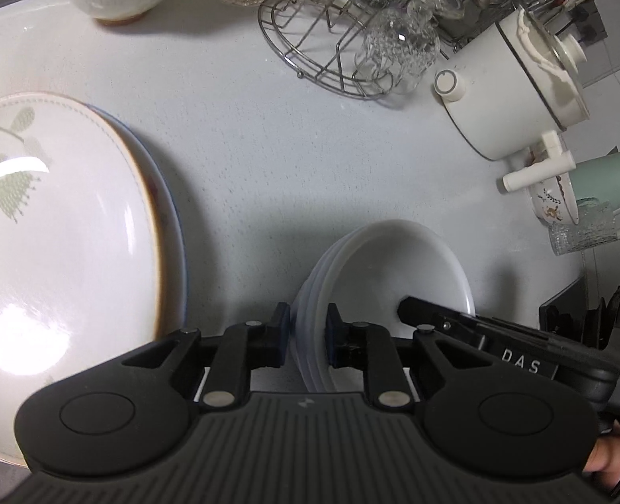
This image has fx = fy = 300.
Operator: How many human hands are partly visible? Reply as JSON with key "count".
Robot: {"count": 1}
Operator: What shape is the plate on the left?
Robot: The plate on the left is round.
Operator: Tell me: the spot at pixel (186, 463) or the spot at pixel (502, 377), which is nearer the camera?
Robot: spot at pixel (186, 463)
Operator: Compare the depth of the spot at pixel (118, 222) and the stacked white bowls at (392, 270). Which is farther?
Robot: stacked white bowls at (392, 270)
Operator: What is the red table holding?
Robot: The table is white, not red.
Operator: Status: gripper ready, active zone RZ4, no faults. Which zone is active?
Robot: Zone RZ4
